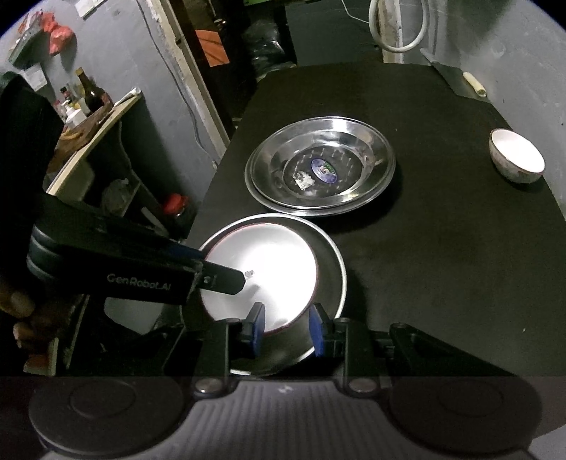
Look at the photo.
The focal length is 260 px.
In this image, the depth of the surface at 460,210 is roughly 9.2 in.
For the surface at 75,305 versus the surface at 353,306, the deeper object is the surface at 75,305.
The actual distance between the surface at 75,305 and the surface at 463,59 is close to 56.2 in.
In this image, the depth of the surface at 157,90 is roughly 32.1 in.
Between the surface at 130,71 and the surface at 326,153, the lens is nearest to the surface at 326,153.
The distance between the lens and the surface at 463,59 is 15.1 in.
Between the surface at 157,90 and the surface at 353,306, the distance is 41.9 in.
